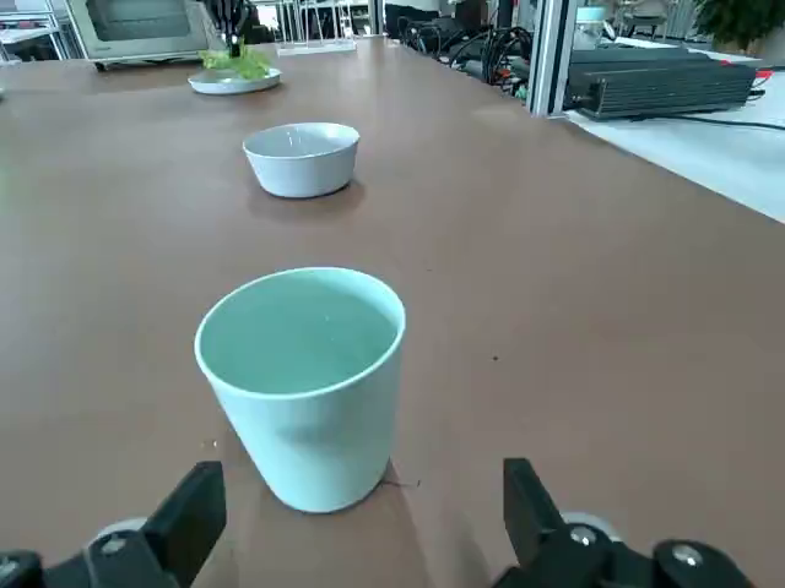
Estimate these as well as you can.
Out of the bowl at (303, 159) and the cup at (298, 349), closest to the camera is the cup.
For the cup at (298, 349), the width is 6.8 cm.
